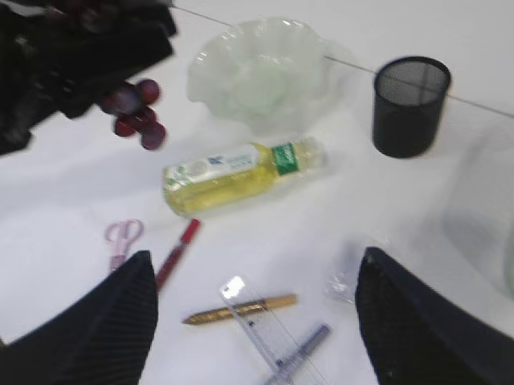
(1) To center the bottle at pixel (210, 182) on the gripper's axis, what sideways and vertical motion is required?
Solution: Move the gripper 2.0 inches left and 5.5 inches down.
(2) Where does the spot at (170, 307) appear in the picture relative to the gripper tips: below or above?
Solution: In the picture, the spot at (170, 307) is below the gripper tips.
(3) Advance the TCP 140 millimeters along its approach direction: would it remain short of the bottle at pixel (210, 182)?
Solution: yes
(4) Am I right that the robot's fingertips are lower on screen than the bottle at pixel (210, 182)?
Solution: Yes.
